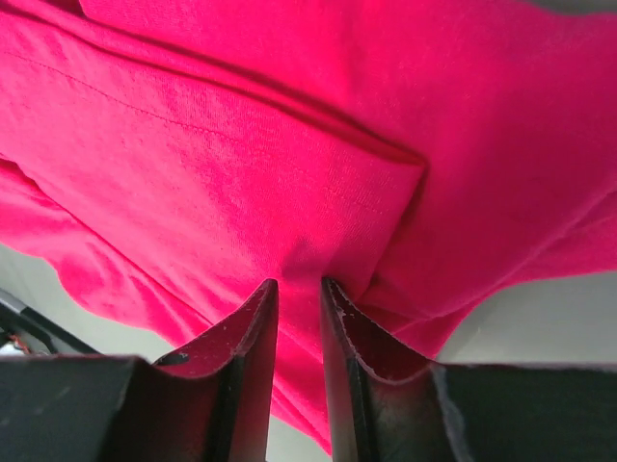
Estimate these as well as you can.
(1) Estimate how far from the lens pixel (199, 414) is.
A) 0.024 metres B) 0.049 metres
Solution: B
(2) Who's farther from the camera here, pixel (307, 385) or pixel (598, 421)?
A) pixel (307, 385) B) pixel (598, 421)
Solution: A
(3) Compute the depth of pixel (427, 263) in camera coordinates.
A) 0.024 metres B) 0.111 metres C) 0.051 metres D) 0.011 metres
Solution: B
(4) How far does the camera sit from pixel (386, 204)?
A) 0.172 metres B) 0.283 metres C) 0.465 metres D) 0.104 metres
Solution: D
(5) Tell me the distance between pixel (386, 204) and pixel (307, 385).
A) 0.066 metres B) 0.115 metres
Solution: B
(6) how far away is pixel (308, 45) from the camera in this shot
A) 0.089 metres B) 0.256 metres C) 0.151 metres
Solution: A
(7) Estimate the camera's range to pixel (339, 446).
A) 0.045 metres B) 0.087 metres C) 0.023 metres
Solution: B
